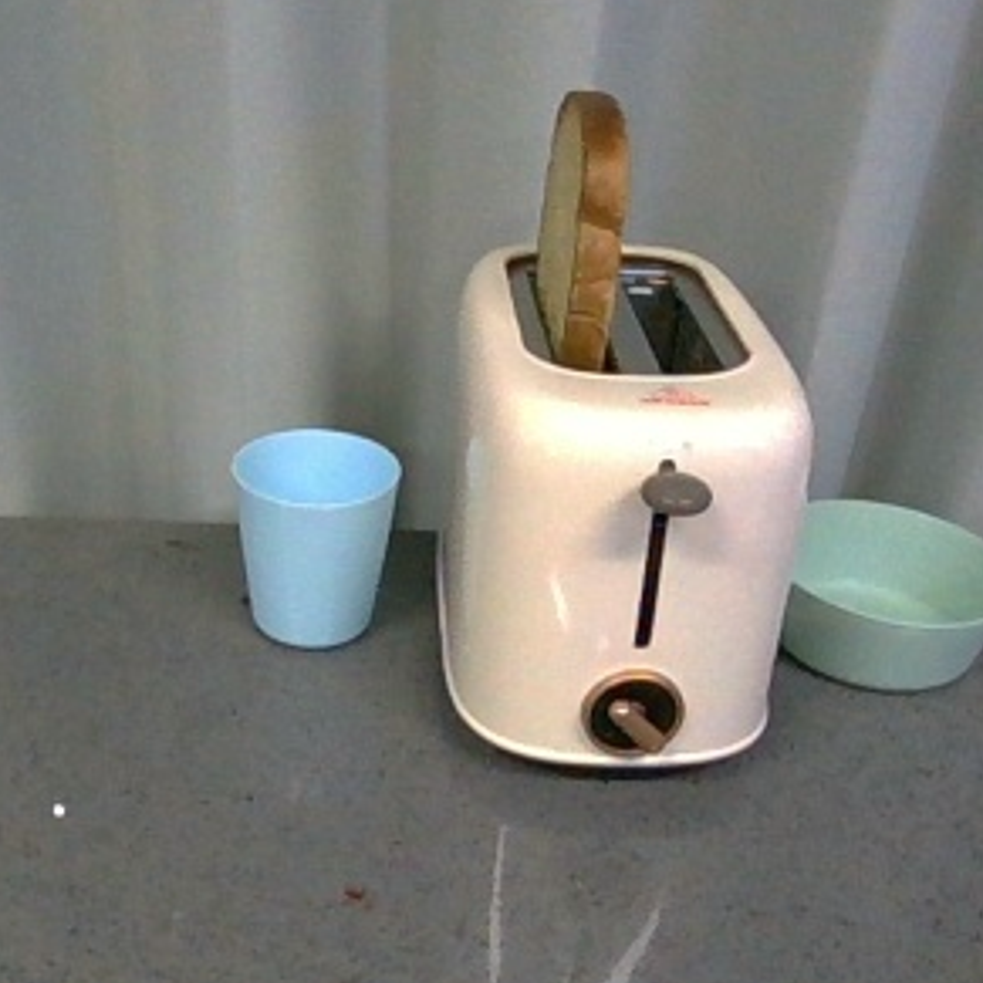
Can I get the width of the blue cup at (336, 481)?
Answer: The real width of the blue cup at (336, 481) is roughly 6.6 centimeters.
Tell me how long the blue cup at (336, 481) is, end to end.
Answer: The actual length of the blue cup at (336, 481) is close to 10.3 centimeters.
How far away does the blue cup at (336, 481) sit from the point where this was shot?
Answer: The distance between the camera and the blue cup at (336, 481) comes out to 64.9 centimeters.
